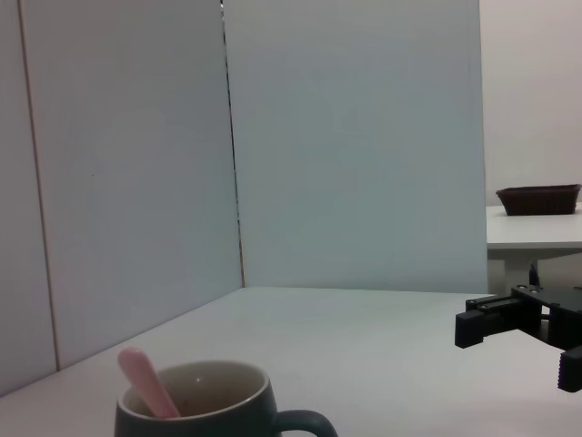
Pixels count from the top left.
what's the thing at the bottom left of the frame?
It's a dark grey mug with a pink handle sticking out of it.
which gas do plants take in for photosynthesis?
Carbon dioxide
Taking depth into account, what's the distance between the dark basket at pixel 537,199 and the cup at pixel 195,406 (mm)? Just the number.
2063
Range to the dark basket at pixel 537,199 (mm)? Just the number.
2112
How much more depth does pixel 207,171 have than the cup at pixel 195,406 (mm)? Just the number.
511
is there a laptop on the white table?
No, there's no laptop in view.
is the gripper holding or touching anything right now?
No, the black jaws at the right edge look empty.
